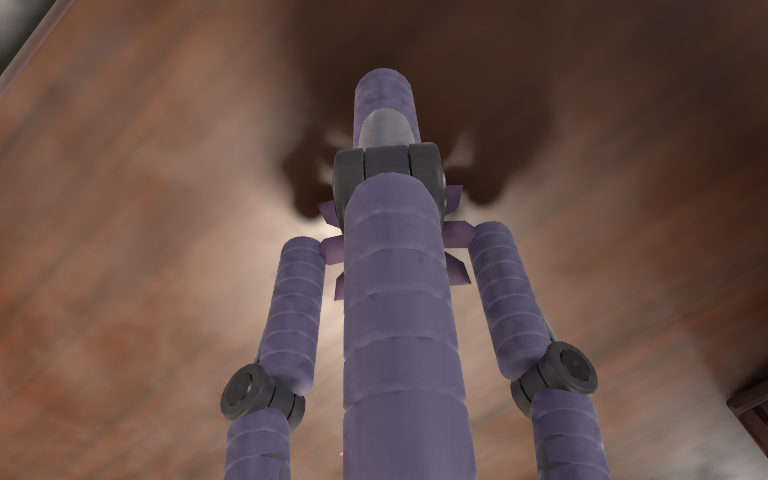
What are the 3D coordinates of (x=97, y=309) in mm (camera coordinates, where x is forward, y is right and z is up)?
(182, -106, -26)

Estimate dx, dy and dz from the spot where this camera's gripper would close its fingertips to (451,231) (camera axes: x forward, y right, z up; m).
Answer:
(0.013, 0.017, -0.001)

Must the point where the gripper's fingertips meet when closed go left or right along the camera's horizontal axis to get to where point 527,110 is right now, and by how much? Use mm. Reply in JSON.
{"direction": "right", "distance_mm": 41}

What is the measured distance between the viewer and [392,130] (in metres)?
0.09

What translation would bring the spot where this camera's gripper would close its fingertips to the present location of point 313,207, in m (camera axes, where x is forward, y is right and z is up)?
(0.030, -0.026, 0.007)

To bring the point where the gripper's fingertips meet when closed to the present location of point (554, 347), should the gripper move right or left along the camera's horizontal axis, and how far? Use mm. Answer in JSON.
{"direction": "right", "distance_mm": 37}

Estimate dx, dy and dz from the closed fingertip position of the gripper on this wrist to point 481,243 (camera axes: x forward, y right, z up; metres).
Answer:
(0.008, 0.025, -0.005)

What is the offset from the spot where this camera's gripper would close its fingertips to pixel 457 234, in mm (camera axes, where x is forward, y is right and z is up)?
(12, 19, -2)

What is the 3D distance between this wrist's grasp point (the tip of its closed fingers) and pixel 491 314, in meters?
0.03

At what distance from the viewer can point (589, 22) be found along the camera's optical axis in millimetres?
137

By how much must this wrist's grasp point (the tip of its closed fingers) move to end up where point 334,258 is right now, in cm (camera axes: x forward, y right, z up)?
(1.5, -1.8, -0.9)

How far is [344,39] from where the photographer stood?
139 millimetres

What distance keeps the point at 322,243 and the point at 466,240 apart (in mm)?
43

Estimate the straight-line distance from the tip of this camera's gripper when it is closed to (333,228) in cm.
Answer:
4.0

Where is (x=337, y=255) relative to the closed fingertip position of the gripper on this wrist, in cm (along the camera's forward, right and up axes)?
(1.4, -1.7, -0.8)

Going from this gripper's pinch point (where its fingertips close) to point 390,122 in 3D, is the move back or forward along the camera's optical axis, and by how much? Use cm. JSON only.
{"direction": "back", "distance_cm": 4.3}

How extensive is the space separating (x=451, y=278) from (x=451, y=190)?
0.03 m

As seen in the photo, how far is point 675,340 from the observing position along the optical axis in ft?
0.63

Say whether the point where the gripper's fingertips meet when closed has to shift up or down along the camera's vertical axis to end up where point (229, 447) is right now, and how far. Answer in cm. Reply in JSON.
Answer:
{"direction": "down", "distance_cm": 4.8}
